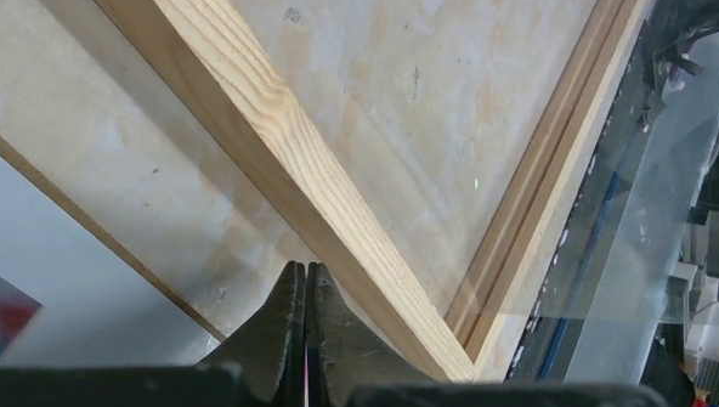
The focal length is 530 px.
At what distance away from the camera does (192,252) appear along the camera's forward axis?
0.439ft

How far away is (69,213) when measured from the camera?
10.4cm

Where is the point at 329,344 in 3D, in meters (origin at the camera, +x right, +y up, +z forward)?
(-0.005, -0.024, 0.089)

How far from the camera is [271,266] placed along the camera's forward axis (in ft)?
0.520

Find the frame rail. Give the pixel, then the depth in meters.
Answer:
(264, 119), 0.120 meters

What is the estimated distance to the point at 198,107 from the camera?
0.122 meters

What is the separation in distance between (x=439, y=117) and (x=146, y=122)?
0.135 meters

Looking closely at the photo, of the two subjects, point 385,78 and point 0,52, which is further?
point 385,78

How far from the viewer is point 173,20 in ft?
0.316

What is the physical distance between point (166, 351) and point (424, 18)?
0.149m

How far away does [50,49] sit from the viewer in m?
0.097

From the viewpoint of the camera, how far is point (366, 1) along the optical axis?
172mm

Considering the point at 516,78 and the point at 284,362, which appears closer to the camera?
the point at 284,362

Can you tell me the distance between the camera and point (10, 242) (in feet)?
0.305

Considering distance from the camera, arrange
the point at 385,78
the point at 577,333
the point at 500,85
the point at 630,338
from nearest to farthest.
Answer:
1. the point at 385,78
2. the point at 500,85
3. the point at 577,333
4. the point at 630,338

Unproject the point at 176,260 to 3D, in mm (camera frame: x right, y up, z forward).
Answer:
(-47, -15, 130)

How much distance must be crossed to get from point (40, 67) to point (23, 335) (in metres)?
0.053

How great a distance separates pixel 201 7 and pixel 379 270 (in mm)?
100
